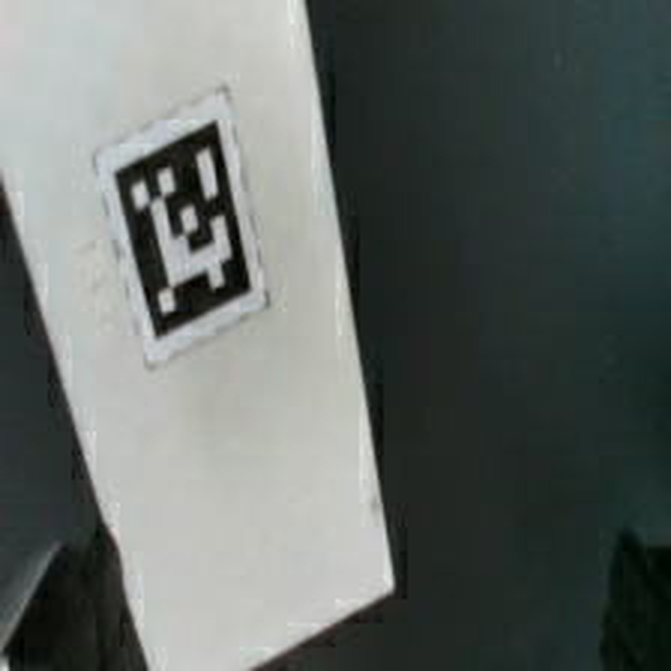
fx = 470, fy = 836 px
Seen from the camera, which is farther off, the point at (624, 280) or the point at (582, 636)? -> The point at (582, 636)
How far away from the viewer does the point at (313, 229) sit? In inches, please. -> 3.8 inches
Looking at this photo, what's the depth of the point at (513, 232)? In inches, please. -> 5.3 inches
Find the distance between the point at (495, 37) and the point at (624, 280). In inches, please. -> 2.3 inches
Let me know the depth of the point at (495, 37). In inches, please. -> 4.8 inches
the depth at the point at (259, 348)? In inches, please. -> 3.9 inches
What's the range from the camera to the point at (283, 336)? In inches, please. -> 3.9 inches
